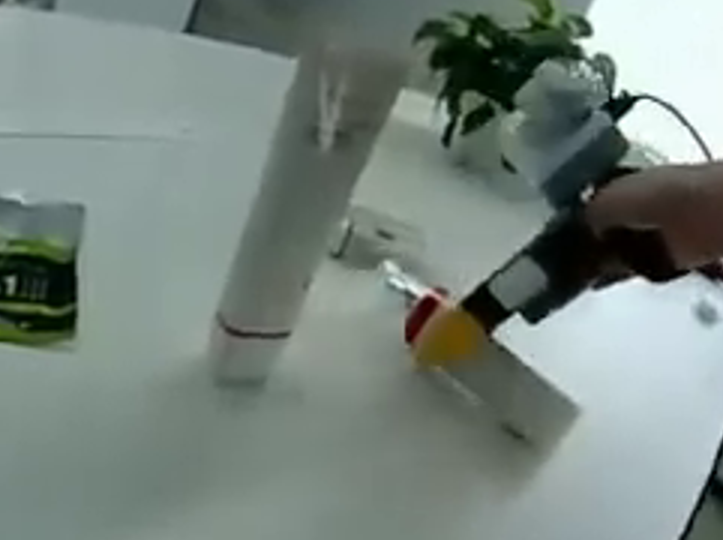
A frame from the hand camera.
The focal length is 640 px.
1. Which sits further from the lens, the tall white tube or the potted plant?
the potted plant
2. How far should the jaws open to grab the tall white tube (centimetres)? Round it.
4 cm
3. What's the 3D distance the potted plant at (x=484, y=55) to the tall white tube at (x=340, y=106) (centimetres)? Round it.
85 cm
